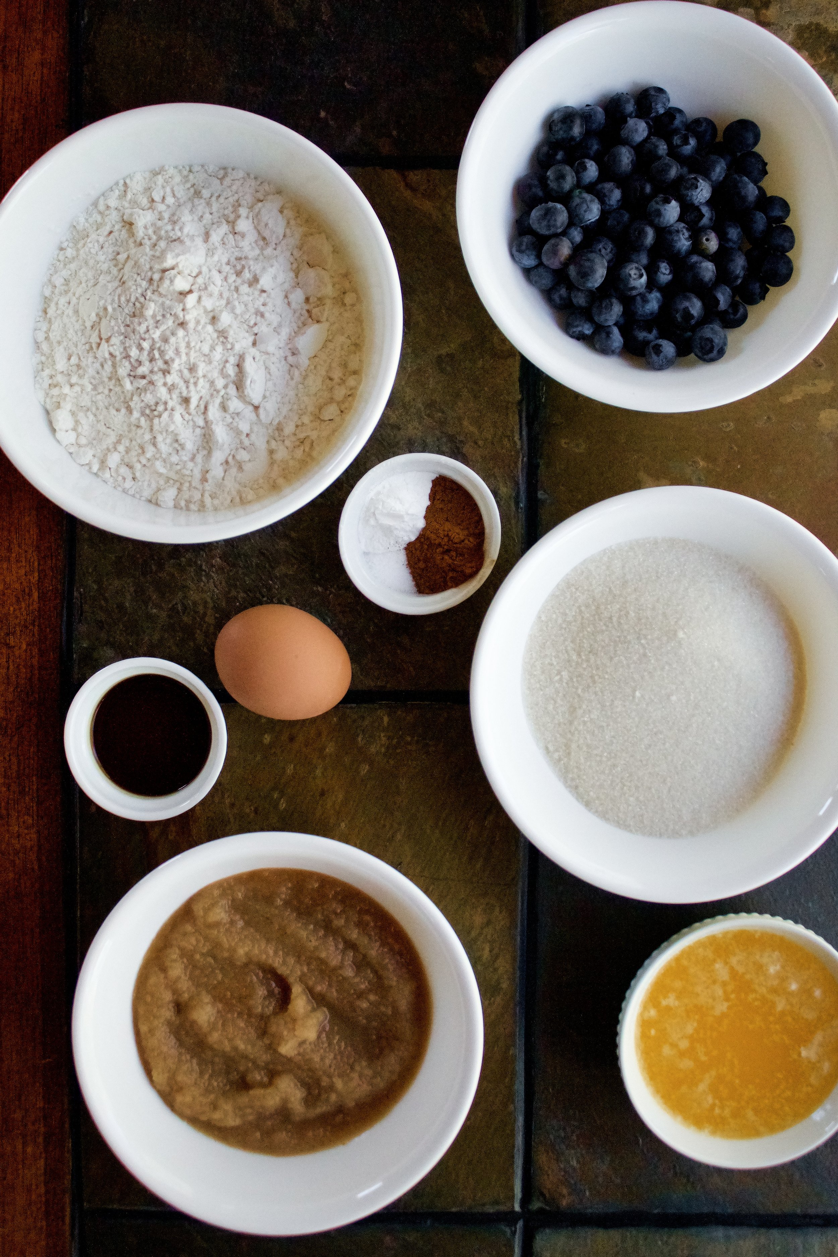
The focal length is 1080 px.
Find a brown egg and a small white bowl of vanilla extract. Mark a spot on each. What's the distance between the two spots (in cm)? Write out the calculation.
Brown egg: pixel (282, 663), depth ≈ 41.1 cm
Small white bowl of vanilla extract: pixel (144, 739), depth ≈ 44.6 cm
Gap in the image plane ≈ 7.0 cm
Depth gap = 44.6 − 41.1 = 3.5 cm
Distance = √(gap in the image plane² + depth gap²) = √(7.0² + 3.5²) = 7.8 cm
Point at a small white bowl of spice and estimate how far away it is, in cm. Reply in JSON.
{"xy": [419, 533], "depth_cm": 43.2}
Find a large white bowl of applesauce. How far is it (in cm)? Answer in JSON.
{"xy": [258, 1173], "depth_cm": 42.1}
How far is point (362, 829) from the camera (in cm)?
45.6
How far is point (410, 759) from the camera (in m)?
0.456
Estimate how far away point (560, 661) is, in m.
0.427
